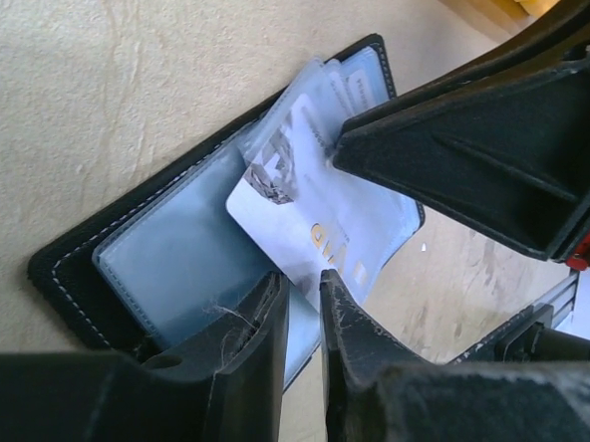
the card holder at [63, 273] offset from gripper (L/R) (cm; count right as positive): -5.6
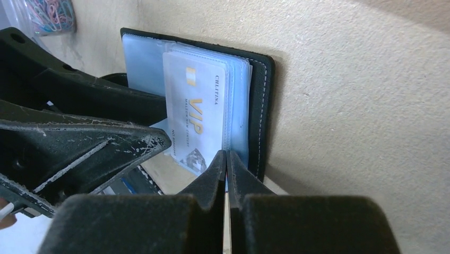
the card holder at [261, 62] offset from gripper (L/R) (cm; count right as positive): +1.8
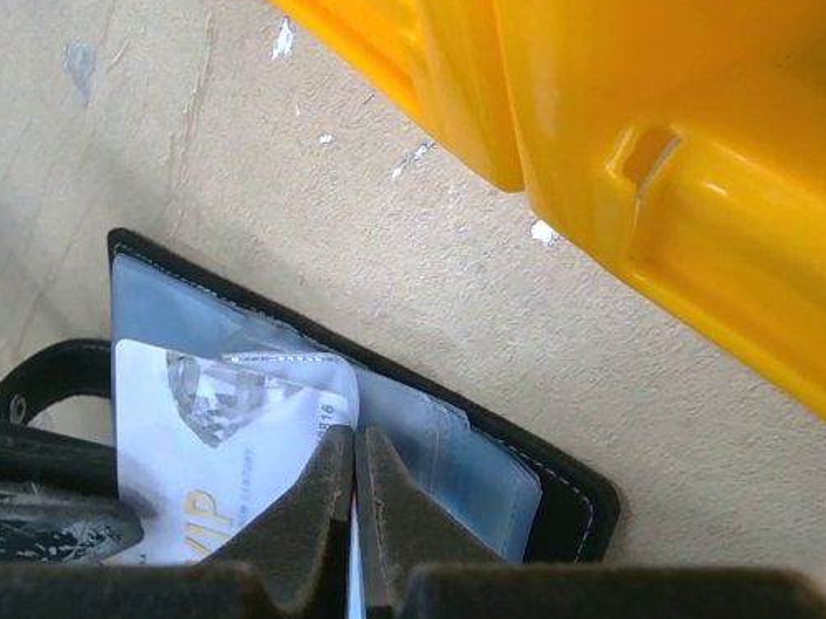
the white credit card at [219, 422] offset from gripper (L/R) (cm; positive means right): -3.1
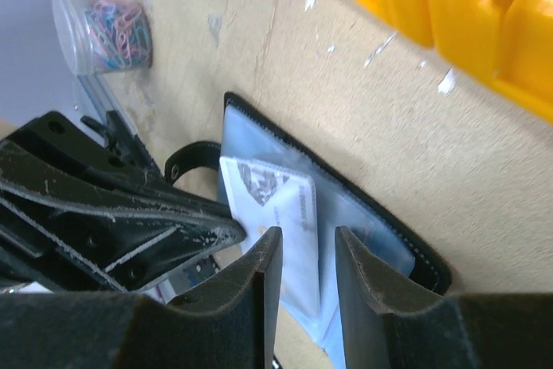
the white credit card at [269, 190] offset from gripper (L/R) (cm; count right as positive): -1.9
